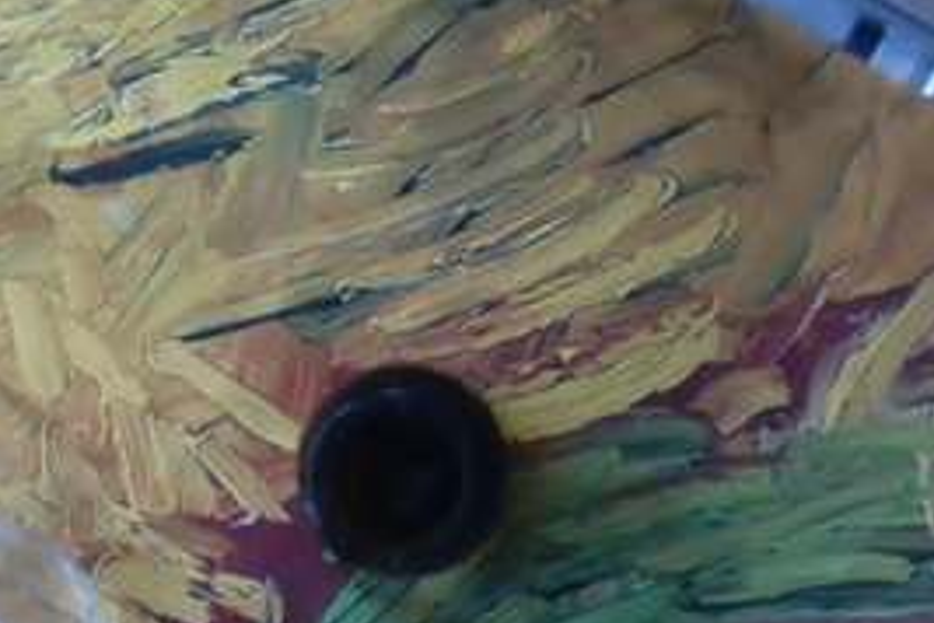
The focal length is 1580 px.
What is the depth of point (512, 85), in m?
0.47
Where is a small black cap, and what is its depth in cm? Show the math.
Location: (400, 453)
Edge pixels: (404, 369), (404, 575)
Apparent span = 575 − 369 = 206 px
Real span ≈ 5.1 cm
Depth = focal length × real span / apparent span = 1580 × 5.1 / 206 = 39.1 cm
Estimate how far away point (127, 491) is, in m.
0.48
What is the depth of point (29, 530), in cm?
48.7
